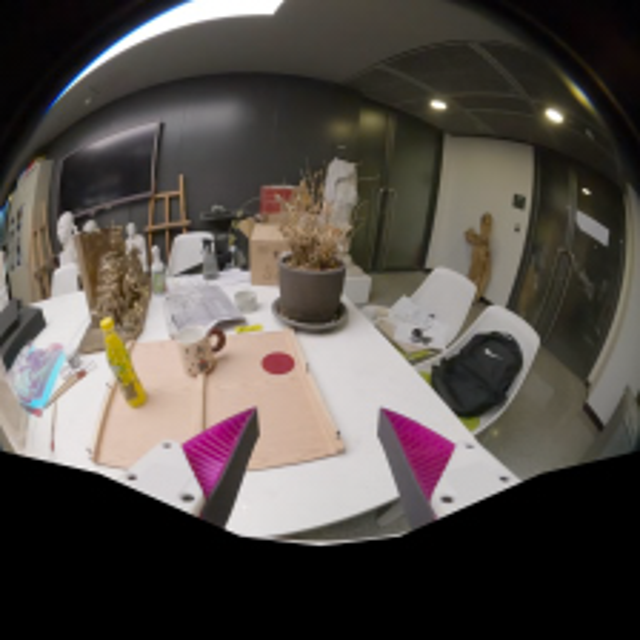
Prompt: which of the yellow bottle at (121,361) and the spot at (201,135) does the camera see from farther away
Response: spot at (201,135)

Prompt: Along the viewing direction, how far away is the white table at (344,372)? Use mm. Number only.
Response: 663

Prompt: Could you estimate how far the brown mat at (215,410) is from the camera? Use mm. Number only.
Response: 501

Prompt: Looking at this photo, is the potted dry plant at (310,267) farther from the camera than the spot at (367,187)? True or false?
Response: false

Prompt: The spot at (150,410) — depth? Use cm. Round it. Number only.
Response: 46

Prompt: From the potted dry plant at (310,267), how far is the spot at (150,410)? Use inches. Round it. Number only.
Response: 25

